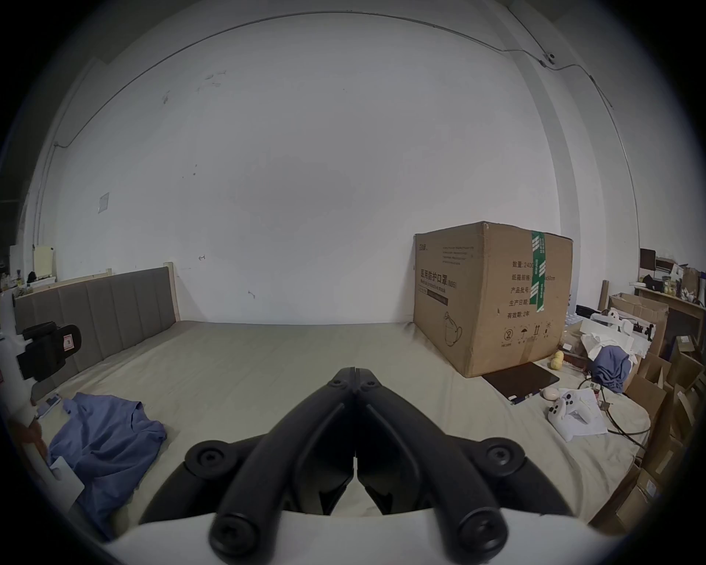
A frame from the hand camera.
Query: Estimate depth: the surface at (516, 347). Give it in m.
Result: 0.568
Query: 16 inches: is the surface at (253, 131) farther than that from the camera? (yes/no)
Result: yes
